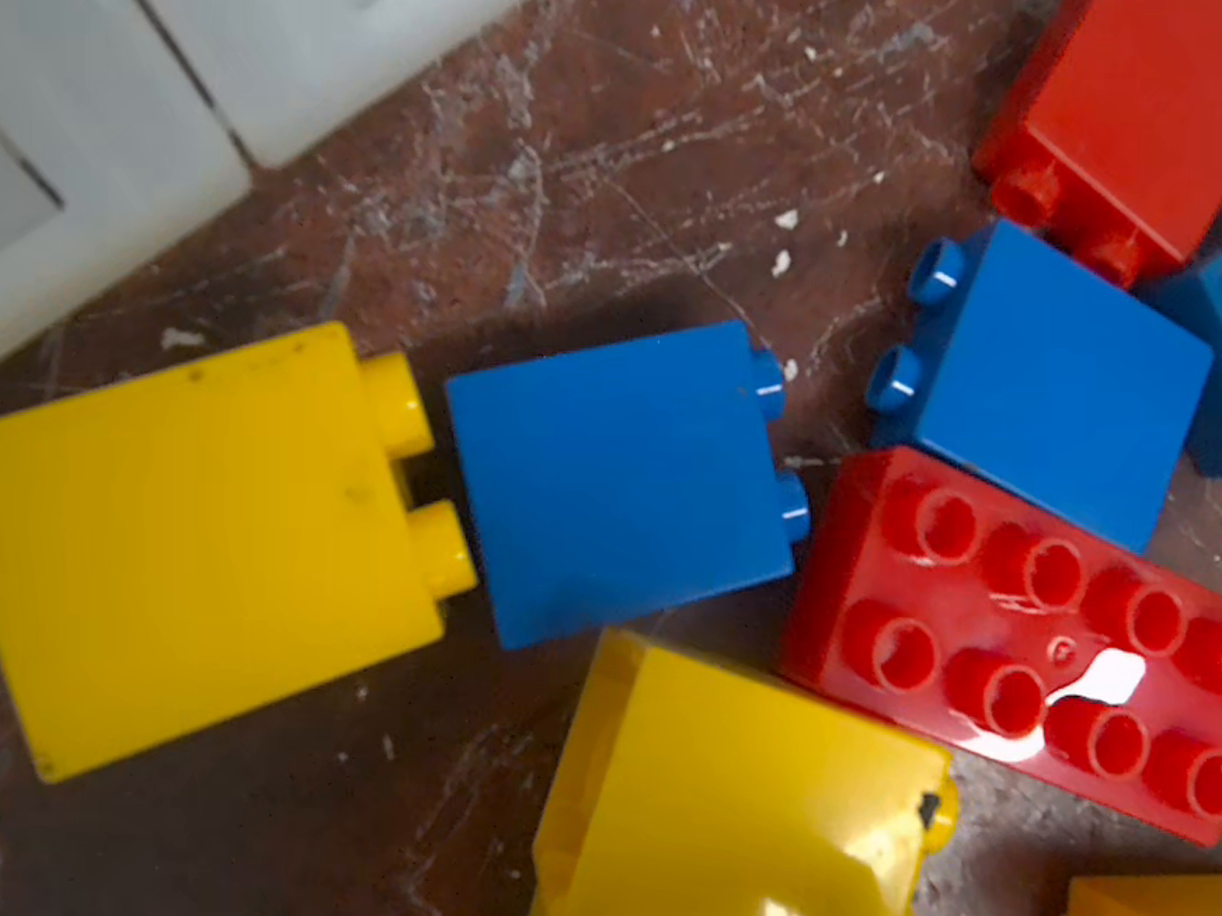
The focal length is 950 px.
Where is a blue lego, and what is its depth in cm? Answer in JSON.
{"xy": [630, 501], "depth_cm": 11.8}
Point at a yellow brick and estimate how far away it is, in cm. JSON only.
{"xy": [742, 817], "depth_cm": 10.4}
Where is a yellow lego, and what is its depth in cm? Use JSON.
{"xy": [201, 554], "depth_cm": 9.2}
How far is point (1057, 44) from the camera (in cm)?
13.6
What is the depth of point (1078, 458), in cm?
13.2
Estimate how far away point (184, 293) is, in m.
0.121
